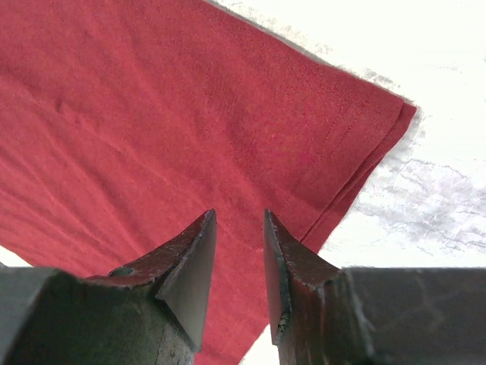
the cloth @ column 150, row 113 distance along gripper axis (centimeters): 7
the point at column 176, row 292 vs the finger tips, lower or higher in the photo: lower
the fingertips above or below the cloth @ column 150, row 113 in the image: below
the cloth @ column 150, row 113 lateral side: left
